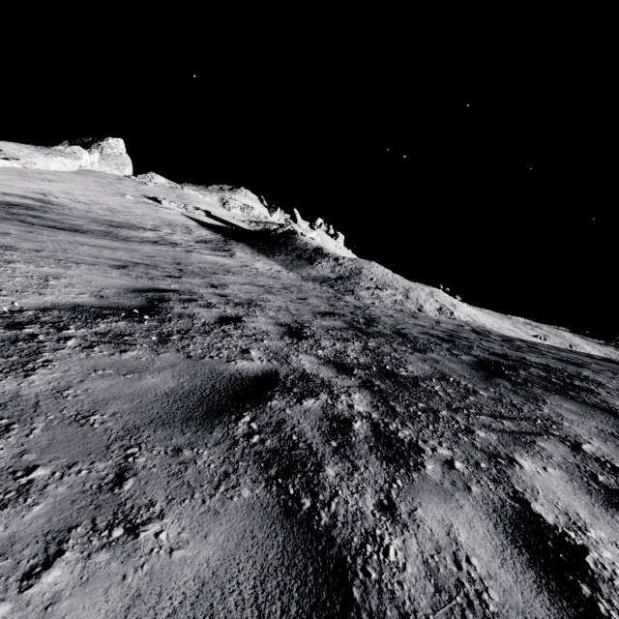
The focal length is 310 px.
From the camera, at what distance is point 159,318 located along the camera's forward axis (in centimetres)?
390

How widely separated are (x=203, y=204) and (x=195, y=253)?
100 ft

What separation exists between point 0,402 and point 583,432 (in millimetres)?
4380

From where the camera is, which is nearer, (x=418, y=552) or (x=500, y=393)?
(x=418, y=552)

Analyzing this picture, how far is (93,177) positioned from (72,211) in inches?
716

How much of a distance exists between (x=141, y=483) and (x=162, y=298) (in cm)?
421

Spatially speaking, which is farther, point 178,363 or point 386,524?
point 178,363

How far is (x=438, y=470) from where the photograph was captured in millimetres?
1879

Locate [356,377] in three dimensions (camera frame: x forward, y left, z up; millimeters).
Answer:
(3373, -511, -743)

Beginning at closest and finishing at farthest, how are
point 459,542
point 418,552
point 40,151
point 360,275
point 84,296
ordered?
point 418,552 → point 459,542 → point 84,296 → point 360,275 → point 40,151

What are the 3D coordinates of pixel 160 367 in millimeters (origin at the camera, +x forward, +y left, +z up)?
(2537, 1225, -472)

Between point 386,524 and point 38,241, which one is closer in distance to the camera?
point 386,524

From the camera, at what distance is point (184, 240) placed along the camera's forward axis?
22938 millimetres

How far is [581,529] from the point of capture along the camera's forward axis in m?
1.63

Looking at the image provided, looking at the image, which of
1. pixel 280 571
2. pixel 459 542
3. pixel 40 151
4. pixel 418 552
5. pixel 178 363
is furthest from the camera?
pixel 40 151

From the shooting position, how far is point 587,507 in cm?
181

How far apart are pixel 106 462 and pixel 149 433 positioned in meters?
0.27

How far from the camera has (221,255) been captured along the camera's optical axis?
20.2 m

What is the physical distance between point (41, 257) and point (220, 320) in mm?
4111

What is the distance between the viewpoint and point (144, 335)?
321 cm

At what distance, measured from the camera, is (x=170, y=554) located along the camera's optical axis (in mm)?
1081

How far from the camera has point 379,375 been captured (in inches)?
143

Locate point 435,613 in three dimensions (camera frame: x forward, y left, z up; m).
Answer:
(1.07, -0.44, -1.05)
